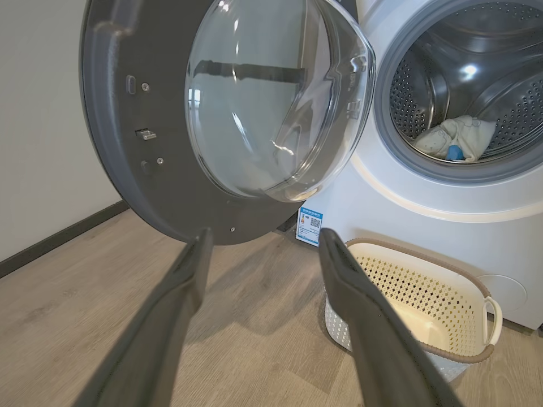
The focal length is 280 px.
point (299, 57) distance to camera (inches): 15.2
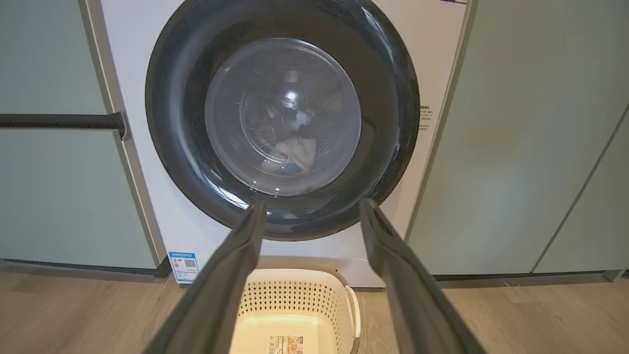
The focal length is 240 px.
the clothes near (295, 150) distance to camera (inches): 19.6
